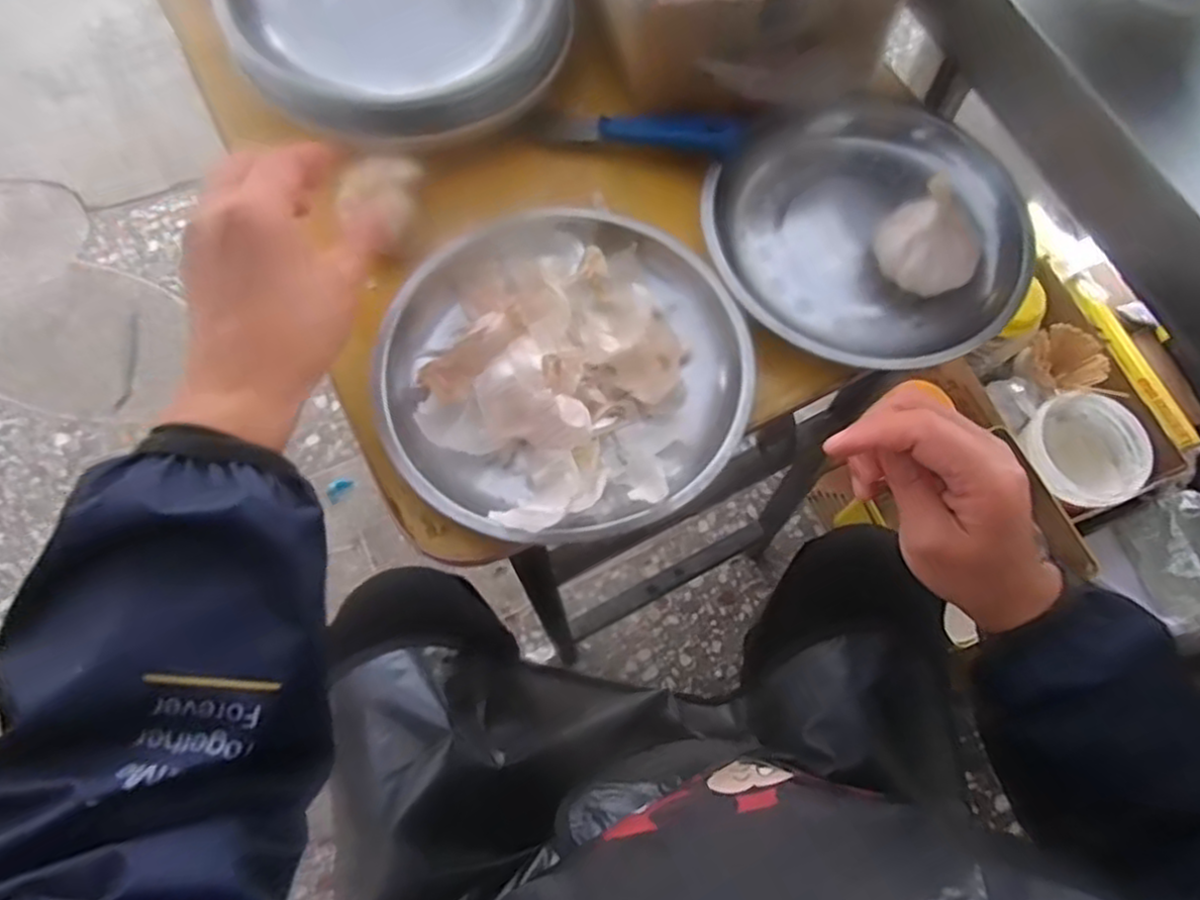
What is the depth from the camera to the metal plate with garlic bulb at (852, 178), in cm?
41.8
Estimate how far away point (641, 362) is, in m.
0.361
